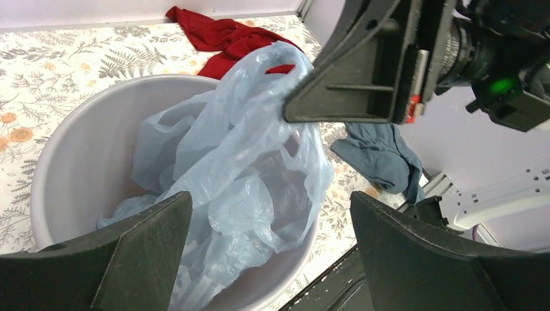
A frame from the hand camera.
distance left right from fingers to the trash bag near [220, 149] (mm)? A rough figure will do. 38 millimeters to the left
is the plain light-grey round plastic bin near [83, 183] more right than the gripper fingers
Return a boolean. false
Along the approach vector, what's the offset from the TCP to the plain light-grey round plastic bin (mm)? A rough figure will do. roughly 69 millimeters
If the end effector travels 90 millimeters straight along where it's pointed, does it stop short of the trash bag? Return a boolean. false
